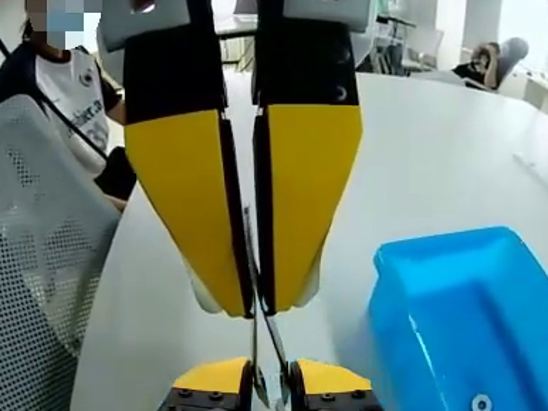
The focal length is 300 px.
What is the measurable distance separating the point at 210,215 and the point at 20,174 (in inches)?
8.81

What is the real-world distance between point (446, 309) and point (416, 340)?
7.9cm

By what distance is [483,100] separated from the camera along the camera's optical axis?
66.0 cm

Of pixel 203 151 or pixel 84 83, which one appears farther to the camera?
pixel 84 83

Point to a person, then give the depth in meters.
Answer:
[73, 64], 0.611 meters

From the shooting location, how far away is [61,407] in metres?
0.136

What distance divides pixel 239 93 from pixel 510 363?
23.12 inches

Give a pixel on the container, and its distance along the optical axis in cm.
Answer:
(486, 333), 15.8 cm

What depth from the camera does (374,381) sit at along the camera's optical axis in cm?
14.5

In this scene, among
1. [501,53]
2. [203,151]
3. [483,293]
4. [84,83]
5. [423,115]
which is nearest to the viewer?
[203,151]

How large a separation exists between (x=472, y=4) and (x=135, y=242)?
4467mm

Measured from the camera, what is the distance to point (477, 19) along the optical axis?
2694 mm

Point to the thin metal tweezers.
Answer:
[277,344]

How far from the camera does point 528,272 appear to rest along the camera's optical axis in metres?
0.147

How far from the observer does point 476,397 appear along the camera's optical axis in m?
0.122

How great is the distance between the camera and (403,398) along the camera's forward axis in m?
0.127

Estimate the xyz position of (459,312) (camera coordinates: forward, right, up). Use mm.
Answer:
(174, 132, -73)

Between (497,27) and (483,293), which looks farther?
(497,27)

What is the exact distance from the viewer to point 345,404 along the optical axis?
0.070m

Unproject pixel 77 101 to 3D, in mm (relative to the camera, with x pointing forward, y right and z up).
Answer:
(634, -513, 281)
